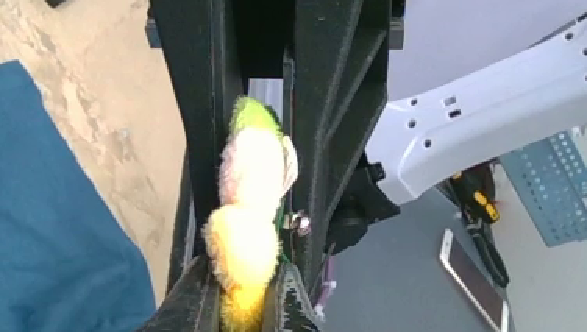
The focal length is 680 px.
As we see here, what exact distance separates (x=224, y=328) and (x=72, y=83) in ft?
1.460

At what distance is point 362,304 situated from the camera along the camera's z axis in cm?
68.1

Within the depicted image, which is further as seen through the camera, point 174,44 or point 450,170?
point 450,170

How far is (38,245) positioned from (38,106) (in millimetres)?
107

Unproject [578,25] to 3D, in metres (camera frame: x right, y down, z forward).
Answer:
(0.187, -0.092, 0.443)

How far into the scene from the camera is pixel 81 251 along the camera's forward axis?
17.26 inches

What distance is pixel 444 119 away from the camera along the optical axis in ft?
1.528

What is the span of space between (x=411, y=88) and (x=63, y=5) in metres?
0.453

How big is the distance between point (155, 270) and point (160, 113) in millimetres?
152

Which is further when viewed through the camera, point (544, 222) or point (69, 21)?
point (544, 222)

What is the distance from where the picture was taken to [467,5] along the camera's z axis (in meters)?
0.751

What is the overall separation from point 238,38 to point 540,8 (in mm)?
664

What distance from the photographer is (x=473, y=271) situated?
3.067ft

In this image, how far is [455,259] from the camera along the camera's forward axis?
90.8 cm

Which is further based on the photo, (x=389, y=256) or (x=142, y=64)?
(x=389, y=256)

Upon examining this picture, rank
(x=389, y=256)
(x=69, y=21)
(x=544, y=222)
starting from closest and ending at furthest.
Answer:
(x=69, y=21) → (x=389, y=256) → (x=544, y=222)

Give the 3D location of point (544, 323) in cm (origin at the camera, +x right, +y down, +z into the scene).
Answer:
(93.5, 58.9, 252.5)

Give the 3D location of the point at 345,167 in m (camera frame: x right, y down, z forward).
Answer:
(0.014, 0.000, 0.186)

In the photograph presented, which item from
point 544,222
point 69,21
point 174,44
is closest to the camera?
point 174,44

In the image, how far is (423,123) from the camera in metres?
0.471

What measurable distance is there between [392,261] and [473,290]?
19.1cm

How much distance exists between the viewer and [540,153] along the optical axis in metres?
1.071

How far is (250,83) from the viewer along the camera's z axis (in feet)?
0.588
